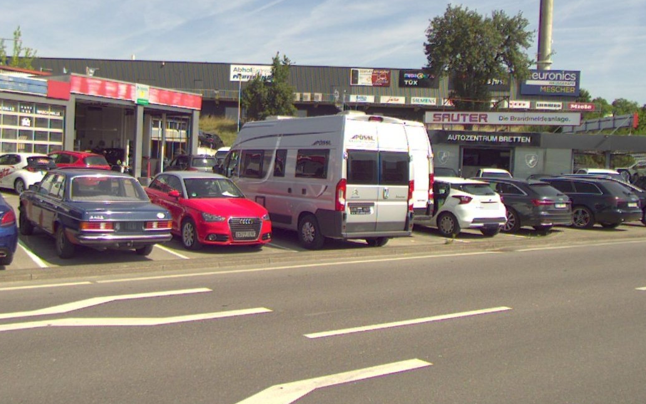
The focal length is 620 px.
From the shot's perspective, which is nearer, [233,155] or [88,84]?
[233,155]

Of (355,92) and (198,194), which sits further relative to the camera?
(355,92)

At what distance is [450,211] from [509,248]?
10.6 feet

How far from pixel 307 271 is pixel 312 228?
329 cm

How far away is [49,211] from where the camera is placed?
1020cm

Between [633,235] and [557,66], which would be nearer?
[633,235]

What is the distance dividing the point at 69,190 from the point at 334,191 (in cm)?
504

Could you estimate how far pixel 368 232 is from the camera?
12.9 meters

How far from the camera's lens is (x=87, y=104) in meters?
38.3

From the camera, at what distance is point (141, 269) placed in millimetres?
8864

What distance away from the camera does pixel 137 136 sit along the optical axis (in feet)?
103

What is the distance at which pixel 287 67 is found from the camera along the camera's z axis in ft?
230

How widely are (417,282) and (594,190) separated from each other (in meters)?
12.4

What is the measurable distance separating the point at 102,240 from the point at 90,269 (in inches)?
40.4

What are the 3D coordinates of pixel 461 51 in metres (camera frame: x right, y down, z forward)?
(12.50, -13.31, 59.03)

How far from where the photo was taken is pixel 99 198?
9.67 m

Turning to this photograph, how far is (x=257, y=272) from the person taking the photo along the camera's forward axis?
29.7 feet

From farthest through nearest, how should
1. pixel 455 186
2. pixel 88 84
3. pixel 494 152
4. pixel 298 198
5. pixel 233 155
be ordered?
pixel 494 152, pixel 88 84, pixel 455 186, pixel 233 155, pixel 298 198

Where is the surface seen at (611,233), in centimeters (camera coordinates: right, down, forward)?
(730, 76, 1749)

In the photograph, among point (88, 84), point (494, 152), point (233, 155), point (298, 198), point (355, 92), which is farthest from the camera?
point (355, 92)

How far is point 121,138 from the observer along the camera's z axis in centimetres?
3830

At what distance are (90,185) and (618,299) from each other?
8725 mm

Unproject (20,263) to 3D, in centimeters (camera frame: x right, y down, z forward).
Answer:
(-423, 85, 815)
